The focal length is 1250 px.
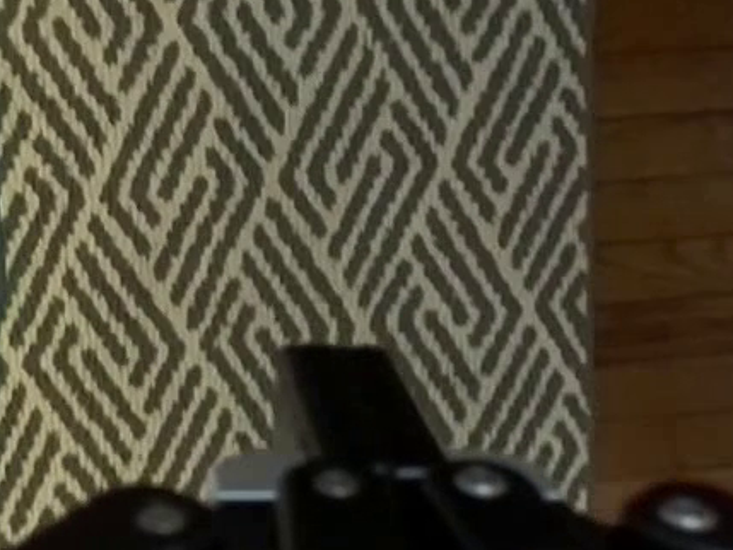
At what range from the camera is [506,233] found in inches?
47.82

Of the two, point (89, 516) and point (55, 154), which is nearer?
point (89, 516)

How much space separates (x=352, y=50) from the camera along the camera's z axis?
1133mm

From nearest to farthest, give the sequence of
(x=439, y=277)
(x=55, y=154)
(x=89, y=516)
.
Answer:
1. (x=89, y=516)
2. (x=55, y=154)
3. (x=439, y=277)

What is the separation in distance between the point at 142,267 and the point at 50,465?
0.203 m

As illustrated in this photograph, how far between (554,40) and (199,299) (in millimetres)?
396

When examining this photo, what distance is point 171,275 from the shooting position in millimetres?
1122

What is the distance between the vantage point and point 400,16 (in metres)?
1.140

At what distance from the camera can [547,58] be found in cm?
119.0

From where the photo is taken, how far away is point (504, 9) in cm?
116.8

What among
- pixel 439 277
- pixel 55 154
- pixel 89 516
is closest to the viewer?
pixel 89 516

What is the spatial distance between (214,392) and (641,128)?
1.532ft

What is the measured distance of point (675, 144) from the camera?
4.126 feet

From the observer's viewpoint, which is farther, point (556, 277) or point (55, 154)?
point (556, 277)

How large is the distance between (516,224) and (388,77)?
0.615 feet

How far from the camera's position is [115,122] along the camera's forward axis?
3.538ft

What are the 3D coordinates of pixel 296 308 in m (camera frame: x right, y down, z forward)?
(-0.066, 0.031, 1.165)

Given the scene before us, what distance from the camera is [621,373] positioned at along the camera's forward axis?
129.0cm

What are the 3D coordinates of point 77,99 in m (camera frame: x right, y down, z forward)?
(-0.249, -0.153, 1.064)

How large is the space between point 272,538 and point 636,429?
122.0 cm

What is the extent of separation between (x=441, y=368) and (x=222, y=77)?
1.141ft

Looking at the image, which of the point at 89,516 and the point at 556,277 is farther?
the point at 556,277

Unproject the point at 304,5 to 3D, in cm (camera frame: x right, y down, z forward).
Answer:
(-5.6, -23.6, 111.2)
